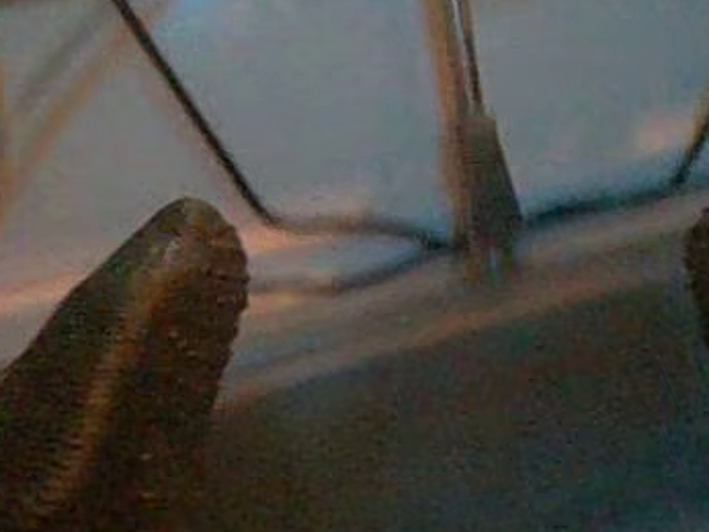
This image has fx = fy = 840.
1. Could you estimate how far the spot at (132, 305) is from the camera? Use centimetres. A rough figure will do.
8
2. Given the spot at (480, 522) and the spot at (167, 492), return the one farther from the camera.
spot at (480, 522)
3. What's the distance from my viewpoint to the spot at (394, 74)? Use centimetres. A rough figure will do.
46
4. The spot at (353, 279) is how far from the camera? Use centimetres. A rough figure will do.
48
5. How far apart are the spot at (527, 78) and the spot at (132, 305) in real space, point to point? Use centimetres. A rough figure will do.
44
